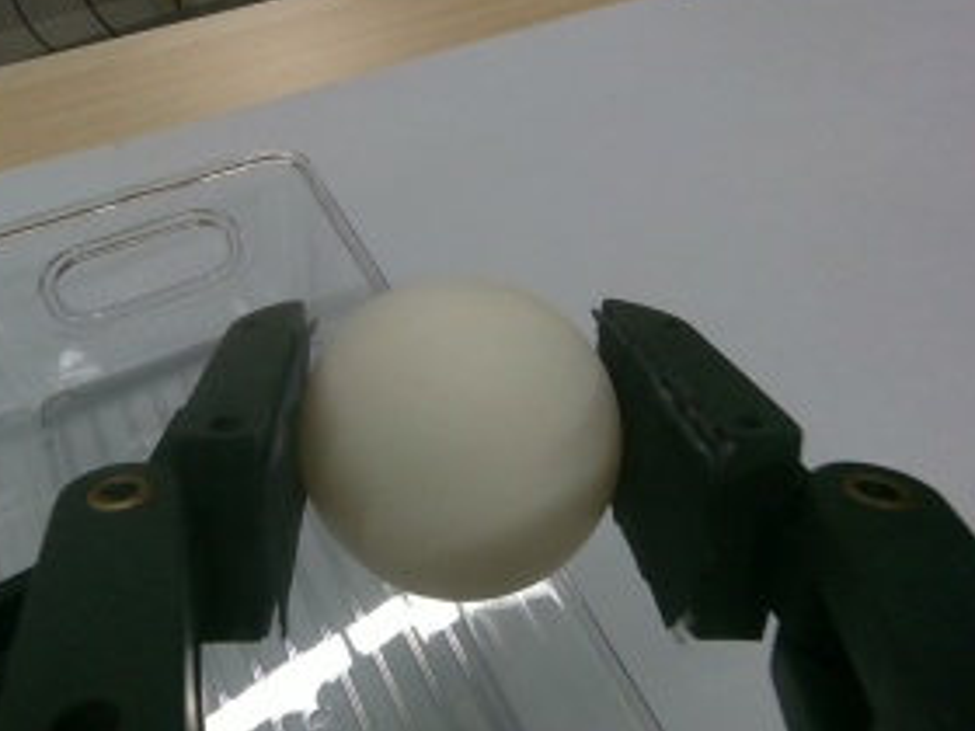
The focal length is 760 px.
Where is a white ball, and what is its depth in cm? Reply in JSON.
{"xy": [457, 447], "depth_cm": 8.1}
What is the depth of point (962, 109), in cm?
35.0
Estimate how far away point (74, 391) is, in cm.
24.2
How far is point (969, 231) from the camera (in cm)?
30.5
